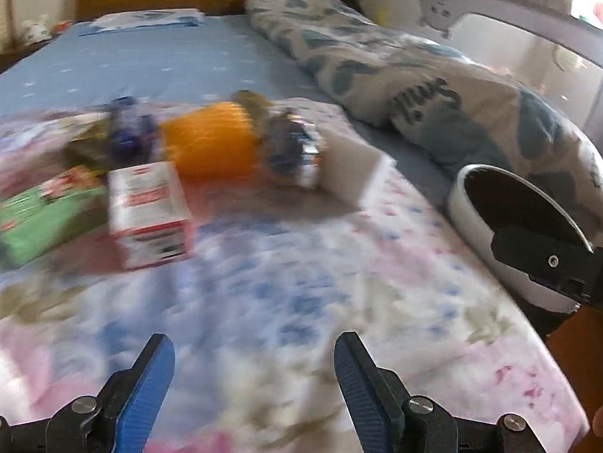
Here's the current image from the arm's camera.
Viewing this image upside down (turned, not mirrored), which side of the green printed packet located at (x=46, y=221) is the orange ribbed plastic roll on, right or left?
left
In image terms, which way, left or right, should the gripper shift to go from the green printed packet located at (x=46, y=221) over to the orange ribbed plastic roll?
right
Does a band rising from the image's bottom edge touch the green printed packet located at (x=46, y=221) before it touches the orange ribbed plastic roll?
yes
